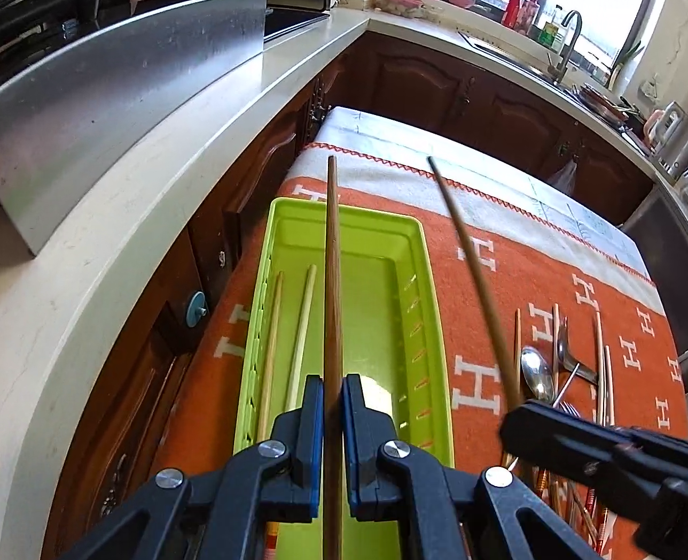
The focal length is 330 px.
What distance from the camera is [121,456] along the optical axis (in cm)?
18.8

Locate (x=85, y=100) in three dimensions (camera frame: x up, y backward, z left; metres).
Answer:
(0.102, -0.118, 0.138)

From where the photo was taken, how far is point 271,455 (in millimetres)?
74

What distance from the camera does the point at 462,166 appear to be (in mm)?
433

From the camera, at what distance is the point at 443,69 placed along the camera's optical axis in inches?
29.61

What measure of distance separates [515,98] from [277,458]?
1.03 meters

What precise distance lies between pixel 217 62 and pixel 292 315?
242mm

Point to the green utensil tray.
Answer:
(274,240)

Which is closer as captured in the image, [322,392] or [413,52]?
[322,392]

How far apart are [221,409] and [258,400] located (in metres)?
0.03

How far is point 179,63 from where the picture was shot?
0.619 ft

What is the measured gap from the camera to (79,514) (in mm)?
128

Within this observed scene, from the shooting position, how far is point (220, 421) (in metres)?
0.18

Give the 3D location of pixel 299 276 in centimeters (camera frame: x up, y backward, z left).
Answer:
(0.3, -25.3, 3.4)

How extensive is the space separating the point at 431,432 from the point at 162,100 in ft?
0.95

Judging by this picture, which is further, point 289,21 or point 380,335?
point 289,21

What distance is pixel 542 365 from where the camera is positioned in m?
0.25

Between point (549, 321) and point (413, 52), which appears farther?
point (413, 52)
